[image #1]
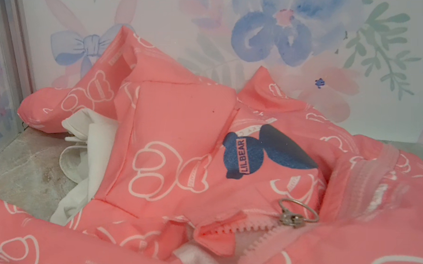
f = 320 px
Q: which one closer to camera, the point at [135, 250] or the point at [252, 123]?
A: the point at [135, 250]
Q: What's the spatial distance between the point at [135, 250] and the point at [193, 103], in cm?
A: 11 centimeters
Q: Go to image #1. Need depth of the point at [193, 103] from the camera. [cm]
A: 24 centimeters
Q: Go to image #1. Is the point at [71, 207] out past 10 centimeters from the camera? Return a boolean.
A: true
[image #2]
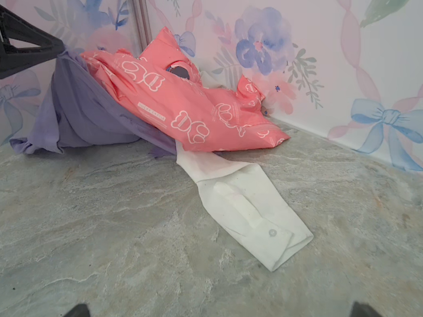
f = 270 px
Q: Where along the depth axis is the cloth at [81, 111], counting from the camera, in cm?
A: 46 centimeters
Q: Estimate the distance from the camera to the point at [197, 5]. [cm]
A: 68 centimeters
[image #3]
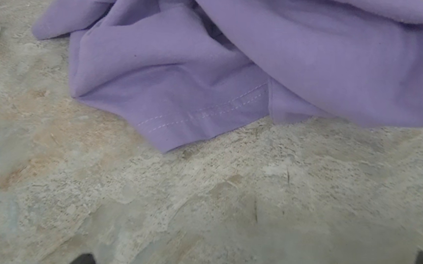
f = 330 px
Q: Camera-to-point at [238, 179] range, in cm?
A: 20 centimeters
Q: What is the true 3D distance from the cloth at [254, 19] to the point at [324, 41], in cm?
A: 4 centimeters
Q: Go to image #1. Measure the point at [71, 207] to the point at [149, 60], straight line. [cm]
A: 14 centimeters
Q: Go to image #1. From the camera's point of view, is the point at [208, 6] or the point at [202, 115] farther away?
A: the point at [208, 6]
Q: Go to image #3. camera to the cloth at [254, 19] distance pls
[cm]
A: 19 centimeters
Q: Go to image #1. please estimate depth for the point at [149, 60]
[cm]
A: 25 centimeters
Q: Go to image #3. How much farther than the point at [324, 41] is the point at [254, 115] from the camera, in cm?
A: 6 centimeters
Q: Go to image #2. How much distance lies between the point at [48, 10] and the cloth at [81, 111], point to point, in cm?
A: 35 centimeters
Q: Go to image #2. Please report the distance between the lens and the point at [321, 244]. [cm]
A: 40 centimeters
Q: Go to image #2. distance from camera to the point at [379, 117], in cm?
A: 52 centimeters
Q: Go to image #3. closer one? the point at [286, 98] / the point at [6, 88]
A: the point at [286, 98]
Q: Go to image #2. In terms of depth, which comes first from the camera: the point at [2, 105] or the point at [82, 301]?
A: the point at [82, 301]
